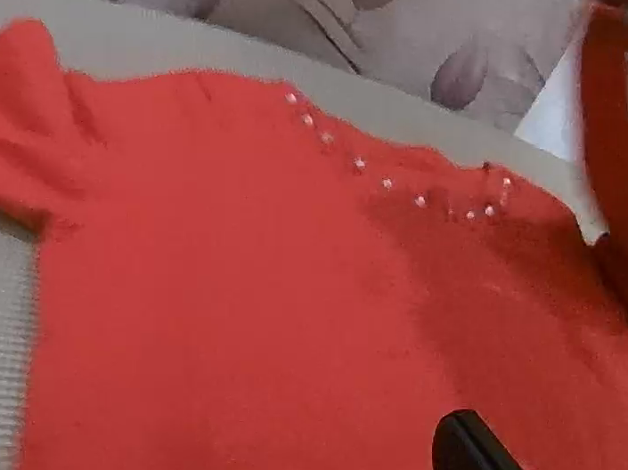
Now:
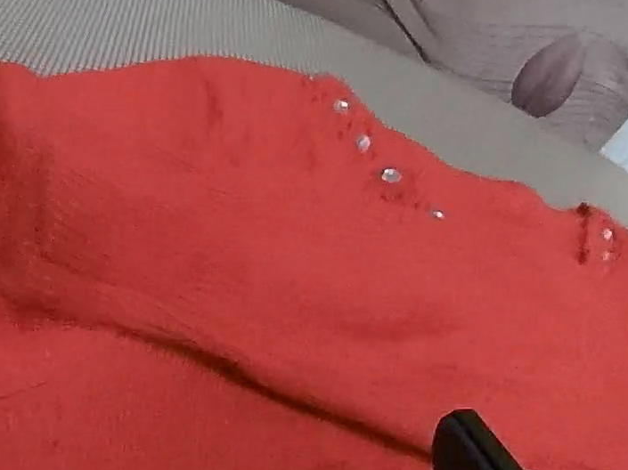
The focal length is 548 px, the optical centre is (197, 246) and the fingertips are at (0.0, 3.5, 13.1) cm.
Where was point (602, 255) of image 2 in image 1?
[502, 198]
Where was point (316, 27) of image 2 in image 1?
[270, 49]
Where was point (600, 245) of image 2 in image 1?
[500, 190]
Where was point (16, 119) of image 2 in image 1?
[88, 103]
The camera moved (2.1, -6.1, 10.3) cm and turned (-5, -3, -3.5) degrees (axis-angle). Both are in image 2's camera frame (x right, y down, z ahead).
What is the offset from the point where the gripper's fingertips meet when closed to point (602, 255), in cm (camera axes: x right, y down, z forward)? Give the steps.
Same point in image 1: (502, 198)
Lens distortion: too large to triangulate
Depth ≈ 24.3 cm
Right of the camera ≈ 22.5 cm
Down from the camera ≈ 0.5 cm
Offset = (right, down, depth) - fingertips = (22.5, 0.5, 24.3) - (0.0, 3.5, 13.1) = (22.5, -3.0, 11.2) cm
Between the fingers? no
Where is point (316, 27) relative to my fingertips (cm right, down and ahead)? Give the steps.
Same point in image 1: (270, 49)
Lens distortion: too large to triangulate
Depth ≈ 31.8 cm
Right of the camera ≈ 7.5 cm
Down from the camera ≈ -13.7 cm
Offset = (right, down, depth) - fingertips = (7.5, -13.7, 31.8) - (0.0, 3.5, 13.1) = (7.5, -17.2, 18.7) cm
Between the fingers? no
